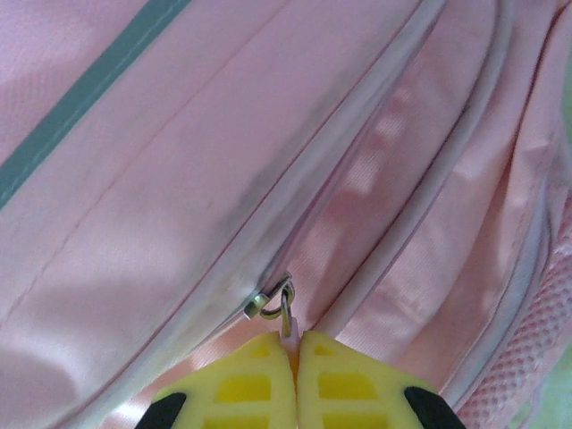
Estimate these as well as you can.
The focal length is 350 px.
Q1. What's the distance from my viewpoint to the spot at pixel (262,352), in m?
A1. 0.080 m

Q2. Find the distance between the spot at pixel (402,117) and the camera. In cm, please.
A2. 13.4 cm

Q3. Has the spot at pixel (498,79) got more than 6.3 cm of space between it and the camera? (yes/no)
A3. Yes

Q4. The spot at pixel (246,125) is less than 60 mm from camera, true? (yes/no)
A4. No

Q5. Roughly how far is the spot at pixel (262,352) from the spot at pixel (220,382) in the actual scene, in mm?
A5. 13 mm

